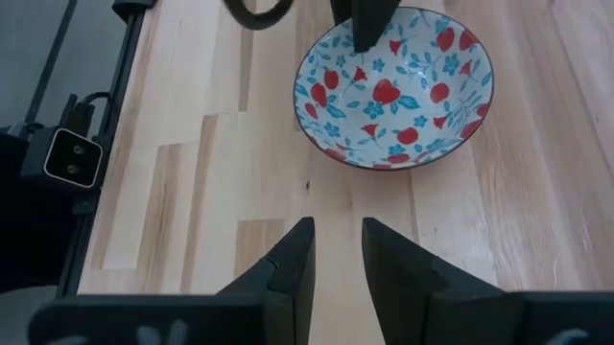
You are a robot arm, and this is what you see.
Which way to the floral bowl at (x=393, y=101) from the tool tip, left or right?
A) left B) right
=> B)
How much up or down, in gripper terms, separates the jaws' aim from the floral bowl?
A) down by 2.5 centimeters B) up by 2.5 centimeters
=> B)
How far in the gripper's pointing direction does the floral bowl lie beyond the fingertips?
A) 7.2 centimeters B) 14.4 centimeters
=> B)
